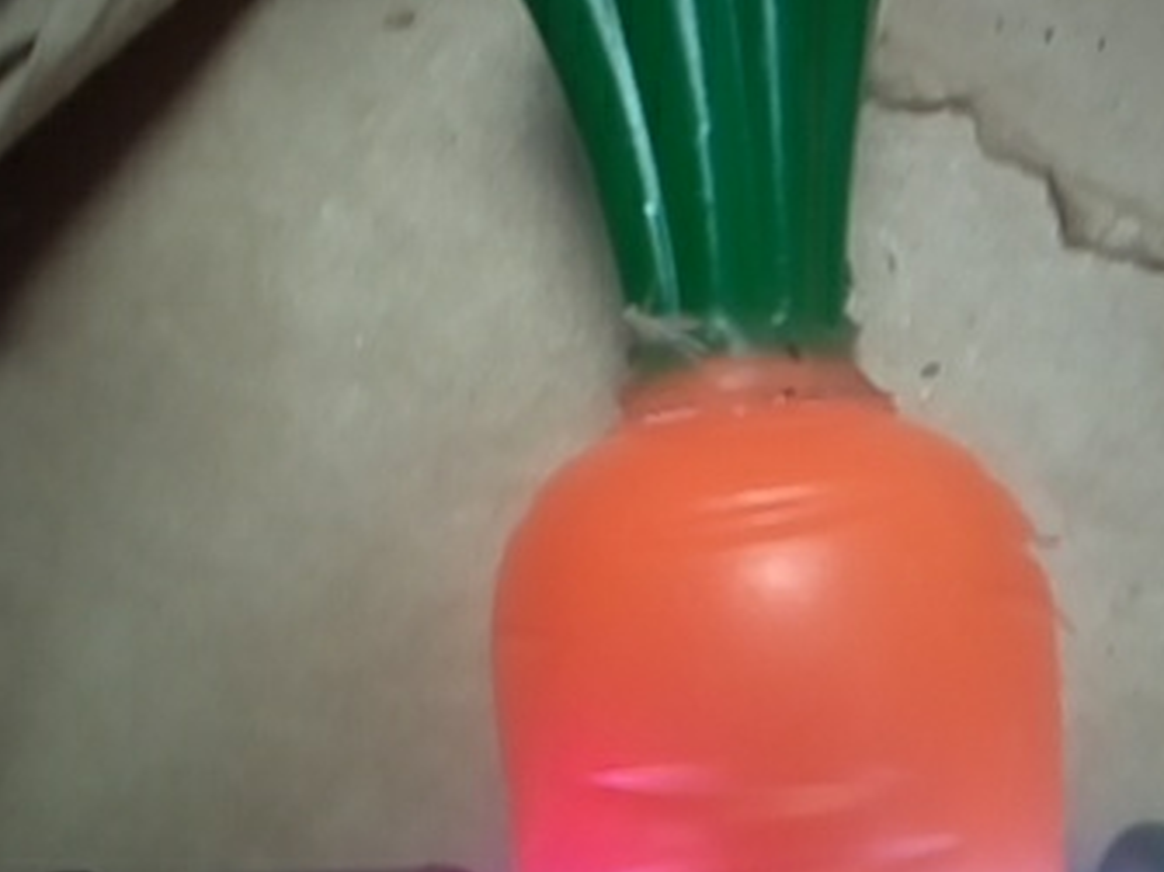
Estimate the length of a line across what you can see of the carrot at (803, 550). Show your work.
Real span: about 2.8 cm
Edge pixels: (505, 561), (1025, 542)
Span in the image = sqrt((1025 - 505)^2 + (561 - 542)^2) = 520 px
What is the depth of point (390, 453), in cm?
7.1
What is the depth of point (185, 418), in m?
0.071
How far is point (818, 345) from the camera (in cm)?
6.3
